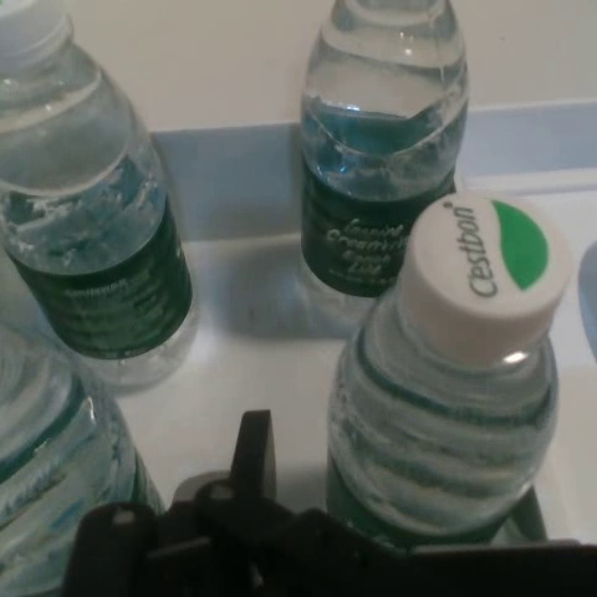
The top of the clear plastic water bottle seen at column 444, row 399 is 0.186 metres above the table.
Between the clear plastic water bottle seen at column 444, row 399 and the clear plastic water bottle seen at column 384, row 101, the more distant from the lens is the clear plastic water bottle seen at column 384, row 101.
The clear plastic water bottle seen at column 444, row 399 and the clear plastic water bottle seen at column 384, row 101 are 0.117 metres apart.
